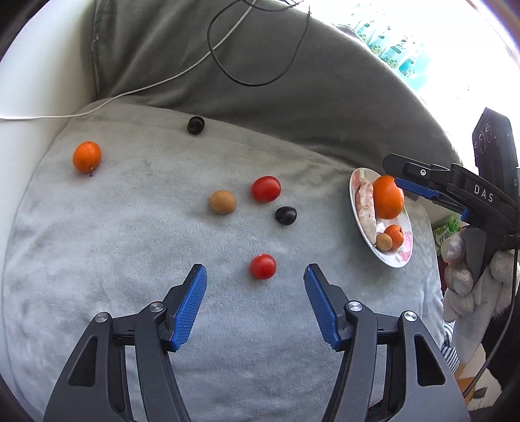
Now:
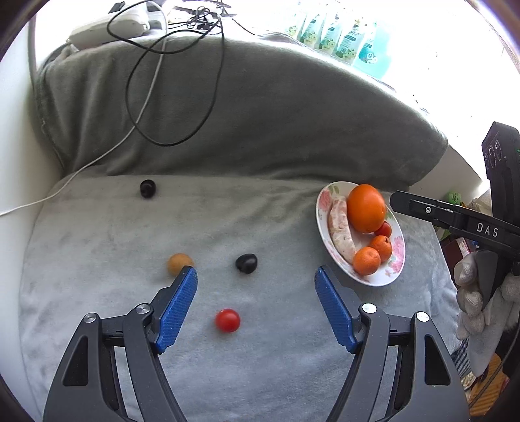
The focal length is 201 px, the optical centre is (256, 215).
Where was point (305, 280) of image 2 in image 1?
[332, 246]
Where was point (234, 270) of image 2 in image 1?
[273, 220]
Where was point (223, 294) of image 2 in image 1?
[260, 240]
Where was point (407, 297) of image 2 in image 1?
[406, 289]
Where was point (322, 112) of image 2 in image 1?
[369, 104]
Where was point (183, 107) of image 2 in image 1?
[251, 60]
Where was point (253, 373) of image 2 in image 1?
[277, 328]
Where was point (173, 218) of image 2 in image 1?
[219, 158]
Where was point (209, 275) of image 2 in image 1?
[249, 218]
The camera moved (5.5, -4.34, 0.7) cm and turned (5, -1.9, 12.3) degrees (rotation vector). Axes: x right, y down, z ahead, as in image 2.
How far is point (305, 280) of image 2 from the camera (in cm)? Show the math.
In image 1: (332, 246)
Lens distortion: small
Without the rotation = (332, 246) rotated by (-5, 1.9, -12.3) degrees = (348, 246)
Parallax in x = 348 - 305 = 43 px
Pixels from centre = 348 - 256 = 92 px
Depth = (focal length × move right - pixels from centre × move ahead) / parallax = (201 × 5.5 - 92 × 0.7) / 43 = (1105.5 - 64.4) / 43 = 1041.1 / 43 = 24.2 cm
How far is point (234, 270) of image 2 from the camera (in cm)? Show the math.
In image 1: (273, 220)
Lens distortion: small
Without the rotation = (273, 220) rotated by (-5, 1.9, -12.3) degrees = (282, 233)
Parallax in x = 282 - 234 = 48 px
Pixels from centre = 282 - 256 = 26 px
Depth = (focal length × move right - pixels from centre × move ahead) / parallax = (201 × 5.5 - 26 × 0.7) / 48 = (1105.5 - 18.2) / 48 = 1087.3 / 48 = 22.7 cm
